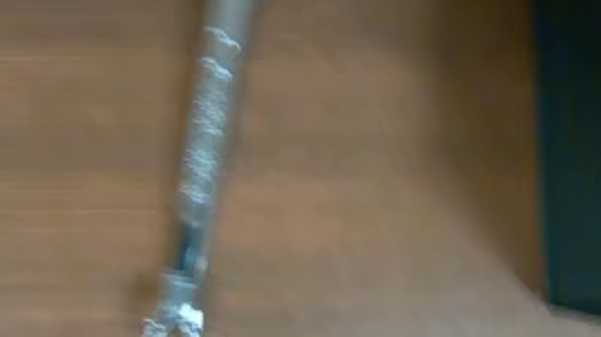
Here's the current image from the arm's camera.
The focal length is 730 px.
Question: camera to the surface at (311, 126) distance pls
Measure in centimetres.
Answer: 28.0 centimetres

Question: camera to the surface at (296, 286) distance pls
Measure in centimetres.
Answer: 27.5 centimetres

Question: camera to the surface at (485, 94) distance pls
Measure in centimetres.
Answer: 30.0 centimetres

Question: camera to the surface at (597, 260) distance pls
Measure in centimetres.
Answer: 27.2 centimetres

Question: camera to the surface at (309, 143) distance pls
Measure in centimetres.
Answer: 28.0 centimetres

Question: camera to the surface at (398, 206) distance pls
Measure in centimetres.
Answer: 28.7 centimetres

